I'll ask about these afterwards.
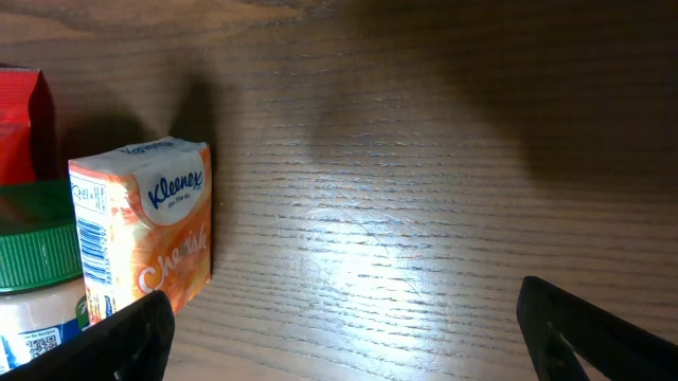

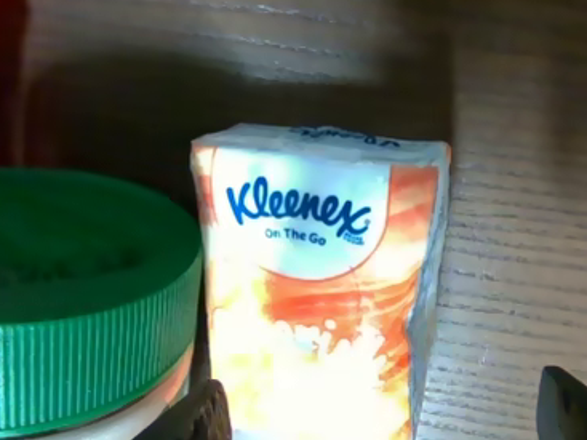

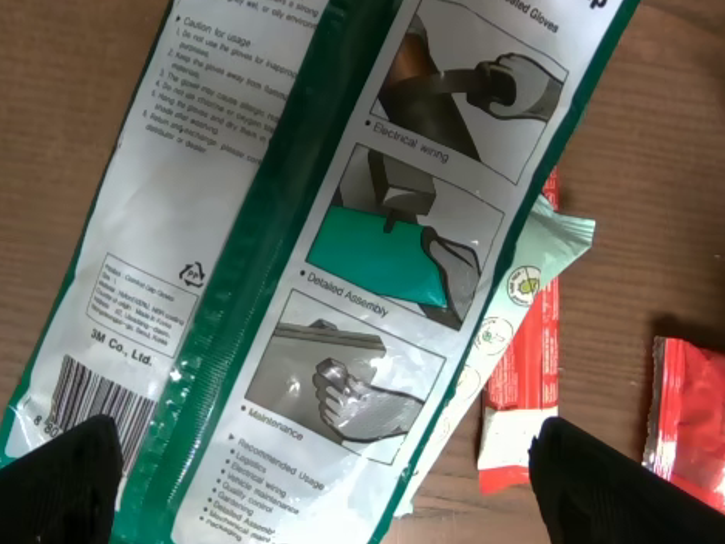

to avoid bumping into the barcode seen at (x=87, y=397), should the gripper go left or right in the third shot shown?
right
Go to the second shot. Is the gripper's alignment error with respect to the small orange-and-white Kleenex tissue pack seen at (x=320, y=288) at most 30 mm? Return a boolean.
true
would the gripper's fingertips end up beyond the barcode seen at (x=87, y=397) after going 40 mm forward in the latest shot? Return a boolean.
false
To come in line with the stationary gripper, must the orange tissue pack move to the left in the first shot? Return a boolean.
false
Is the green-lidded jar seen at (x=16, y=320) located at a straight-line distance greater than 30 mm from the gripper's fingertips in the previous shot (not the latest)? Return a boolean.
true
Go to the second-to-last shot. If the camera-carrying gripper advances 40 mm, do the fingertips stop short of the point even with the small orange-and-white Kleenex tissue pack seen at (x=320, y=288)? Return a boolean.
false
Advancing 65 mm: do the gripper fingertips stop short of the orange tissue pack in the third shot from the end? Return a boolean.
false
